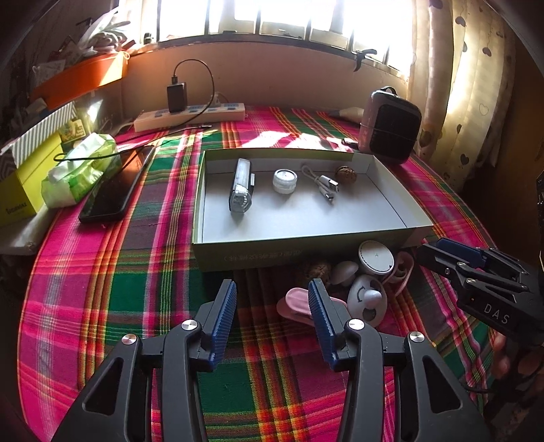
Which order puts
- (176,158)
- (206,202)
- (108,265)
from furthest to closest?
(176,158), (206,202), (108,265)

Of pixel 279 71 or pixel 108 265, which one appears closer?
pixel 108 265

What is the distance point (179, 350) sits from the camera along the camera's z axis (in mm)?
60

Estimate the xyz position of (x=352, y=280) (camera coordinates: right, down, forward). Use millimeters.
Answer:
(64, 39, 154)

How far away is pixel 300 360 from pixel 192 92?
62.4cm

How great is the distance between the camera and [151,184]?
0.768 ft

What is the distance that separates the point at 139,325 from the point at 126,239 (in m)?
0.092

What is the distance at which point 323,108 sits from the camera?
21.74 inches

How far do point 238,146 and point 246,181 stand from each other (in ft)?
0.458

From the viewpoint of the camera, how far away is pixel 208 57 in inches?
15.59

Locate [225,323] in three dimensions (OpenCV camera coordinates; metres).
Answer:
(-0.021, 0.042, 0.087)

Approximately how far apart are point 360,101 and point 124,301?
742mm

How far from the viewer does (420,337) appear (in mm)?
61

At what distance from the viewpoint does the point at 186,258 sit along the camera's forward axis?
169mm

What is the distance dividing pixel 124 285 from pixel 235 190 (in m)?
0.134

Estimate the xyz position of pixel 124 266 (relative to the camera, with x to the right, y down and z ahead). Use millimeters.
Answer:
(-134, 32, 154)

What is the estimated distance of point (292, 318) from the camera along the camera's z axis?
13.7 centimetres

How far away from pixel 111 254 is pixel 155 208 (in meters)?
0.072

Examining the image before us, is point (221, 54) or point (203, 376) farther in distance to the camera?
point (221, 54)

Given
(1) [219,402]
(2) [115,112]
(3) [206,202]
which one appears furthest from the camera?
(2) [115,112]

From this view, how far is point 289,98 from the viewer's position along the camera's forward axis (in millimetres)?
520

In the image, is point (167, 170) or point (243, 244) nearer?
point (243, 244)

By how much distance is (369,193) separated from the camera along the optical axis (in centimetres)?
26.2
